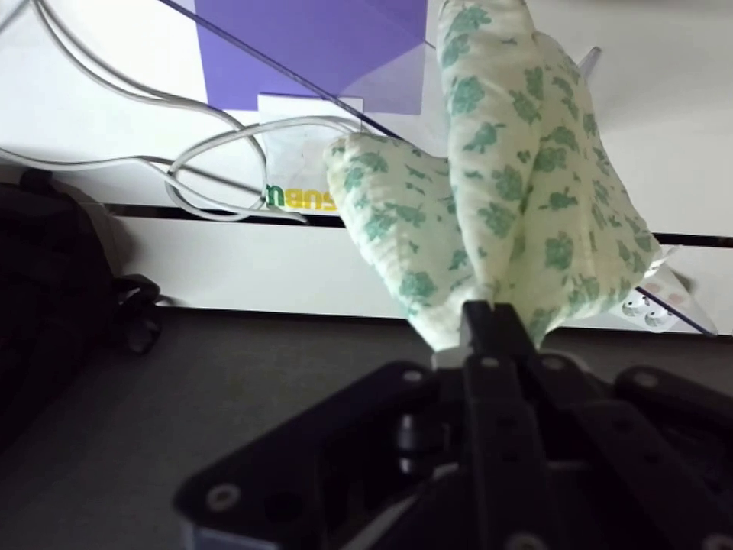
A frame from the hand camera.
Operator: Figure out the depth difference between the point at (199, 355) and the closer point at (178, 477)
[meters]
Robot: I'd say 0.160 meters.
Operator: Figure out the depth difference between the point at (135, 382) and the closer point at (617, 50)
[meters]
Robot: I'd say 0.162 meters.
Operator: What's the camera depth reading for the point at (283, 417)? [meters]
Robot: 0.746 meters.
